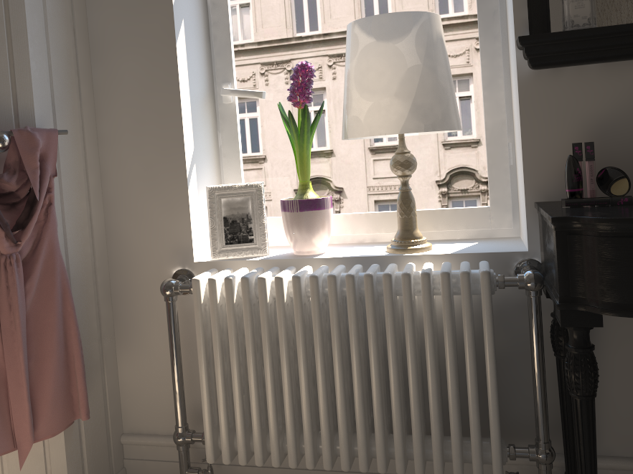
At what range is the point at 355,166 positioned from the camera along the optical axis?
2.01 m

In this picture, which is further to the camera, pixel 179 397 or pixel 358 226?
pixel 358 226

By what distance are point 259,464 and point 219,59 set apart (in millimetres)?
1244

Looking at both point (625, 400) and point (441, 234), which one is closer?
point (625, 400)

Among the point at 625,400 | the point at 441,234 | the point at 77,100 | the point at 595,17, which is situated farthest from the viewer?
the point at 441,234

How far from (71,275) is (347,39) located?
40.4 inches

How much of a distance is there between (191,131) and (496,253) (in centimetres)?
96

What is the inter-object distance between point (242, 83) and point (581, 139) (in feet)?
3.46

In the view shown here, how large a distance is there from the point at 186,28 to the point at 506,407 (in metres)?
1.43

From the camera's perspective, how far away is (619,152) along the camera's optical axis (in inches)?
62.7

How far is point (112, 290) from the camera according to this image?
78.2 inches

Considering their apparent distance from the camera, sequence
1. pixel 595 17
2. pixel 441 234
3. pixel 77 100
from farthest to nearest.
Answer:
pixel 441 234, pixel 77 100, pixel 595 17

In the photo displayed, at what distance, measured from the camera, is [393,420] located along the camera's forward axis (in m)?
1.66

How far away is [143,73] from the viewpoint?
6.11 ft

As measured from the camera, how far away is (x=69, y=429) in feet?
5.84

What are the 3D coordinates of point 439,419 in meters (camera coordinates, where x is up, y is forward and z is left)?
(-0.45, 1.63, -0.31)

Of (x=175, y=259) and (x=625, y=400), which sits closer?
(x=625, y=400)

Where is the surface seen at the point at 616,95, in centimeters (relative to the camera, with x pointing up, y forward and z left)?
(35, 157, -75)

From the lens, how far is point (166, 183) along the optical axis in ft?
6.21

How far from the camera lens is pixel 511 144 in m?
1.89

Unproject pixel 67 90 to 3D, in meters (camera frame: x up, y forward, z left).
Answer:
(0.42, 1.78, 0.72)

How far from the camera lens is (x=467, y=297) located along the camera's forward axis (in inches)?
61.8

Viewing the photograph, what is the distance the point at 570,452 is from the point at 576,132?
0.81m
